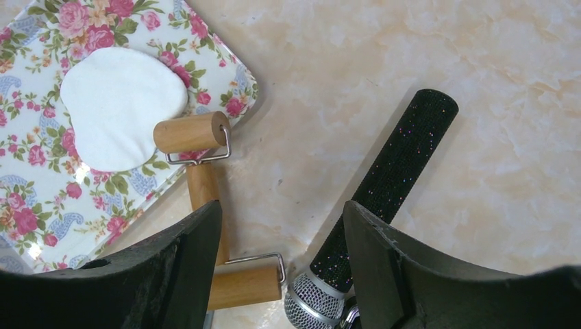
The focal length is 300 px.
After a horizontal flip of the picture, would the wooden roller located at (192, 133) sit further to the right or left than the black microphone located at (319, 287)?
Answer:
right
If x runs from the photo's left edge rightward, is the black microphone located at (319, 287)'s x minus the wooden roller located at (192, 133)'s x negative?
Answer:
no
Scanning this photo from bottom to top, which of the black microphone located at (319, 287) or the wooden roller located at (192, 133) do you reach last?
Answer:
the wooden roller
